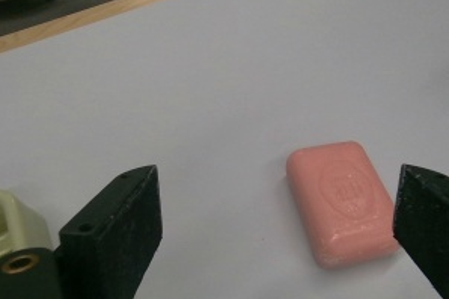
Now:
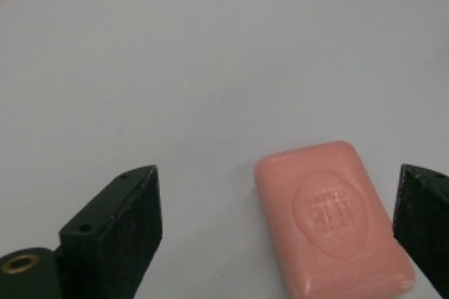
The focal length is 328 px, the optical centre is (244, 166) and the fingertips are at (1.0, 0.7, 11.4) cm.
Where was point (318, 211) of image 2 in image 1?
[337, 187]
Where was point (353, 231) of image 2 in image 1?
[363, 201]
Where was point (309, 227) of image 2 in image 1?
[331, 197]
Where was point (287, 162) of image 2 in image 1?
[312, 154]
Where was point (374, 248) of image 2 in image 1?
[379, 212]
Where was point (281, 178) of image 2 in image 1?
[309, 164]
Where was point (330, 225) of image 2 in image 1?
[347, 197]
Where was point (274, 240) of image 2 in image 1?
[303, 211]
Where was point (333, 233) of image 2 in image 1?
[349, 201]
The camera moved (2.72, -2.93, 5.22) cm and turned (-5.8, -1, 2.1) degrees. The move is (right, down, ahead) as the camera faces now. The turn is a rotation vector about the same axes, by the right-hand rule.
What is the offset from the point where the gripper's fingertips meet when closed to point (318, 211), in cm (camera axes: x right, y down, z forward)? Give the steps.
In image 1: (337, 187)
Lens distortion: small
Without the rotation = (337, 187) rotated by (5.8, 1, -2.1) degrees = (343, 150)
Shift in y = 150 - 211 = -61 px
Pixels from centre = 150 - 166 = -16 px
Depth = (focal length * move down - pixels from centre * move ahead) / shift = (328 * (-2.93) - (-16) * 5.22) / (-61) = (-961.04 - (-83.52)) / (-61) = -877.52 / (-61) = 14.4 cm
Right of the camera = (x - centre x) * depth / focal length = (318 - 244) * 14.4 / 328 = 3.2 cm
Down from the camera = (y - centre y) * depth / focal length = (211 - 166) * 14.4 / 328 = 2.0 cm
From the fingertips = (right, down, depth) - fingertips = (3.2, 2.0, 14.4) - (1.0, 0.7, 11.4) = (2.2, 1.3, 3.0) cm
Would closing now pinch that exact spot? no
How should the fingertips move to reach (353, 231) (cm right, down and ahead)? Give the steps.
In image 1: (363, 201)
Lens distortion: small
Without the rotation = (363, 201) rotated by (5.8, 1, -2.1) degrees = (370, 163)
Shift in y = 163 - 231 = -68 px
Pixels from centre = 163 - 166 = -3 px
Depth = (focal length * move down - pixels from centre * move ahead) / shift = (328 * (-2.93) - (-3) * 5.22) / (-68) = (-961.04 - (-15.66)) / (-68) = -945.38 / (-68) = 13.9 cm
Right of the camera = (x - centre x) * depth / focal length = (353 - 244) * 13.9 / 328 = 4.6 cm
Down from the camera = (y - centre y) * depth / focal length = (231 - 166) * 13.9 / 328 = 2.8 cm
From the fingertips = (right, down, depth) - fingertips = (4.6, 2.8, 13.9) - (1.0, 0.7, 11.4) = (3.6, 2.1, 2.5) cm
Would closing now pinch that exact spot? no
